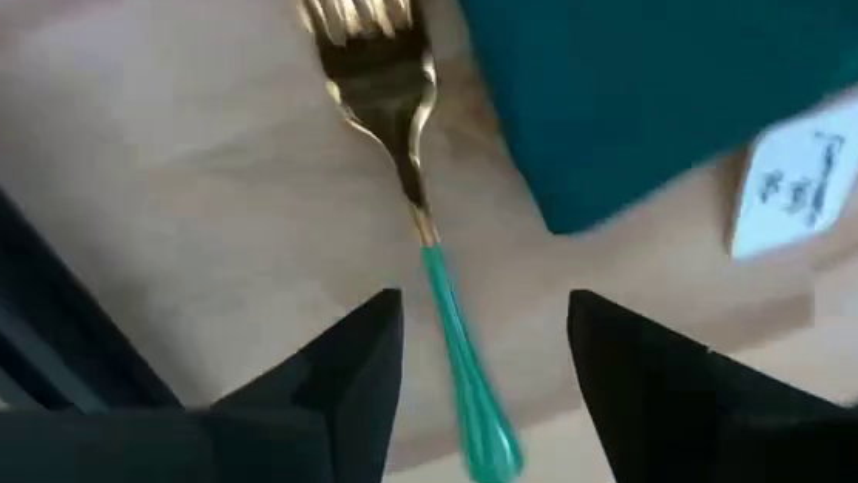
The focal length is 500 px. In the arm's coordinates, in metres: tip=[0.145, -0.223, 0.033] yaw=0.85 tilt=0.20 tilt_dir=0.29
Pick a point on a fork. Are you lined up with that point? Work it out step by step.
Fork: at (400, 164)
Going straight down, the gripper lands at: (453, 221)
Error right in the picture ~ -0.016 m
Error up in the picture ~ 0.022 m
Picture right, in the arm's axes = (cos(yaw), sin(yaw)) = (cos(0.85), sin(0.85)) = (0.660, 0.751)
Picture up, in the arm's axes = (-sin(yaw), cos(yaw)) = (-0.751, 0.660)
Move = error right * picture right + error up * picture up = -0.016 * (0.660, 0.751) + 0.022 * (-0.751, 0.660) = (-0.027, 0.003) m
Goal = tip + move = (0.145, -0.223) + (-0.027, 0.003) = (0.118, -0.220) m
Distance to move = sqrt((-0.027)**2 + 0.003**2) = 0.027 m
Lined up (within 0.02 m)? 0.027 >= 0.02, so no
